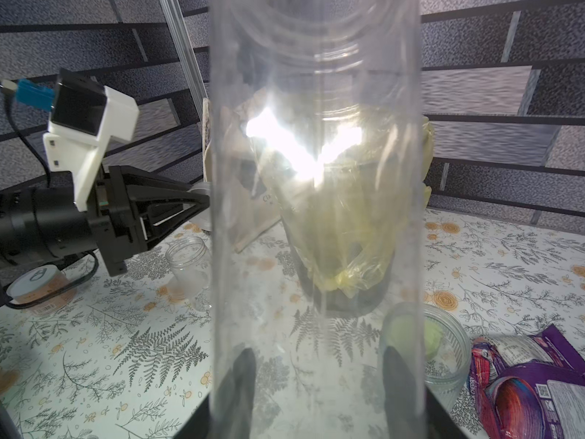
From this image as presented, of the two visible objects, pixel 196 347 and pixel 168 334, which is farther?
pixel 168 334

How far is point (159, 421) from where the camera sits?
0.348m

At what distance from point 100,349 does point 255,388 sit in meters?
0.528

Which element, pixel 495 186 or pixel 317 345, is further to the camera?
pixel 495 186

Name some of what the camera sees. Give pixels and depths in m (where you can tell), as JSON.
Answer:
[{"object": "tall slim jar", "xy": [314, 228]}, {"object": "ring-pull tin", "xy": [43, 285]}, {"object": "glossy purple packet", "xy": [554, 387], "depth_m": 0.249}]

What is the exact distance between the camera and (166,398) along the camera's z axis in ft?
1.210

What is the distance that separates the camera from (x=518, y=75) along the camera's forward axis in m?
0.437

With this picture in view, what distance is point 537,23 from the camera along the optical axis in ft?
1.290

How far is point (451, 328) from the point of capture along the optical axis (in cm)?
24.3

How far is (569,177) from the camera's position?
1.514ft

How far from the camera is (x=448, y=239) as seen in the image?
0.519 m

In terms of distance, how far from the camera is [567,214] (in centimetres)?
49.1

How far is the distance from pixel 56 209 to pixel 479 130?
70.5 centimetres

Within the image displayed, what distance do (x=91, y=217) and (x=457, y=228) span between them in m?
0.640

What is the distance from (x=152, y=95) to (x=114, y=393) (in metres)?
0.735

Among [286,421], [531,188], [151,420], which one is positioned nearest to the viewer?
[286,421]

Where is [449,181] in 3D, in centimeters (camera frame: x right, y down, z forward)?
(41.2, -9.2, 60.1)

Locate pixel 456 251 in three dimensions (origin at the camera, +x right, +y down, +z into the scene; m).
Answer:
(0.349, 0.063, 0.487)
